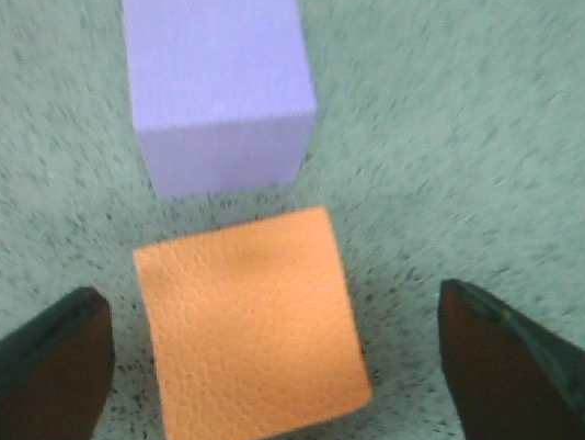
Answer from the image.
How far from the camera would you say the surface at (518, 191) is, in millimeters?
244 millimeters
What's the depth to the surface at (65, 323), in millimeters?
93 millimeters
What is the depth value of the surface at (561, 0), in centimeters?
28 centimeters
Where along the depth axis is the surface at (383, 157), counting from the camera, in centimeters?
24 centimeters
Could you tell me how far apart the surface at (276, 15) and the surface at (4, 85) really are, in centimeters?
13 centimeters
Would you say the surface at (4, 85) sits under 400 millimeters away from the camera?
Yes
